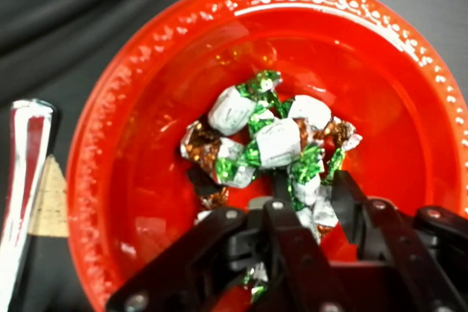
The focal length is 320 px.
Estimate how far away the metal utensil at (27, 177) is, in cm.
14.3
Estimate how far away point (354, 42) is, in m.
0.14
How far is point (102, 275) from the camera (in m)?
0.11
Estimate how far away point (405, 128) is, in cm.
15.4
